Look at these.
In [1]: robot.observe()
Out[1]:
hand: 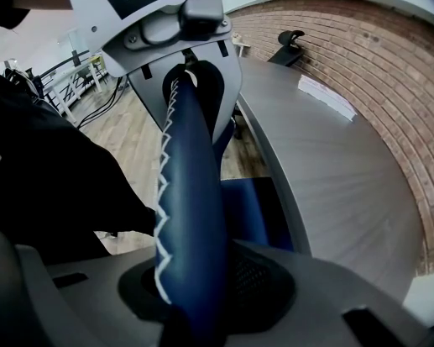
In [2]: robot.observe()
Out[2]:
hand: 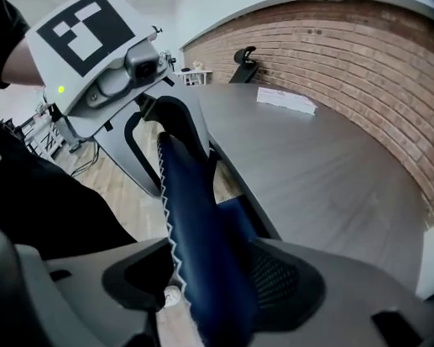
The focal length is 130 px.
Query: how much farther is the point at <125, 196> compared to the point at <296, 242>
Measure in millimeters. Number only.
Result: 853
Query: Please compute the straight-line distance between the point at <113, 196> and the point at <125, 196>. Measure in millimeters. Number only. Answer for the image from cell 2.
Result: 133
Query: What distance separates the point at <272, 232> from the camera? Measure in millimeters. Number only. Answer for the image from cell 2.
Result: 144
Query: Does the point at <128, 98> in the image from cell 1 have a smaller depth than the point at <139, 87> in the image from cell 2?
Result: No
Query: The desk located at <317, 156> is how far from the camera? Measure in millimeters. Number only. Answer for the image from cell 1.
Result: 190
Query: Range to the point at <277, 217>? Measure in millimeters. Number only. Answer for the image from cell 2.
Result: 149
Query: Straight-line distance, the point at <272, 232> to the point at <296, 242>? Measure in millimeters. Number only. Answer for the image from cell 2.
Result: 31
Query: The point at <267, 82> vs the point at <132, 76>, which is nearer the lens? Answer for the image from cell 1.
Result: point at <132, 76>
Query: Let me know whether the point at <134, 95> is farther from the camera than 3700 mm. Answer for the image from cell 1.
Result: No
